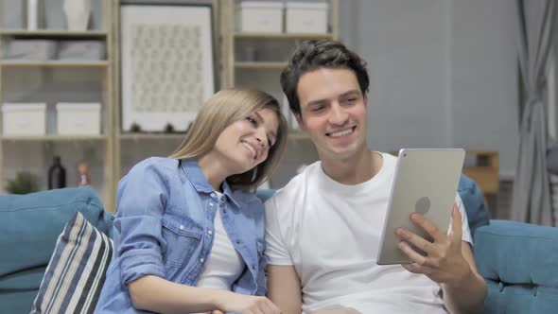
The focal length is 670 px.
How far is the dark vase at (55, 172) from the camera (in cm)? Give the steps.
Edges: (56, 155), (57, 188)
Physical size ≈ 22.8 cm
Size in pixels = sqrt((57 - 56)^2 + (188 - 155)^2) = 33 px
Depth = focal length * physical size / size in pixels = 670 * 22.8 / 33 = 462.9 cm
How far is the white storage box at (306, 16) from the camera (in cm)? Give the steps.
Edges: (285, 18), (328, 18)
Physical size ≈ 30.0 cm
Size in pixels = 328 - 285 = 43 px
Depth = focal length * physical size / size in pixels = 670 * 30.0 / 43 = 467.4 cm
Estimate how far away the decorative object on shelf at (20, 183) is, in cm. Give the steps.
Edges: (6, 187), (38, 187)
Physical size ≈ 22.3 cm
Size in pixels = 38 - 6 = 32 px
Depth = focal length * physical size / size in pixels = 670 * 22.3 / 32 = 466.9 cm
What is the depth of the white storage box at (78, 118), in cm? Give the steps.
Edges: (56, 118), (101, 118)
Physical size ≈ 29.9 cm
Size in pixels = 101 - 56 = 45 px
Depth = focal length * physical size / size in pixels = 670 * 29.9 / 45 = 445.2 cm
